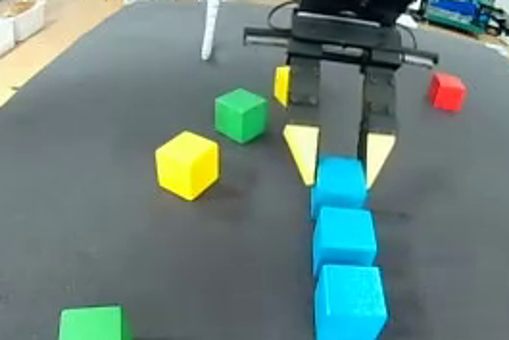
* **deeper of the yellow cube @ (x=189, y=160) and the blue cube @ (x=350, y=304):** The yellow cube
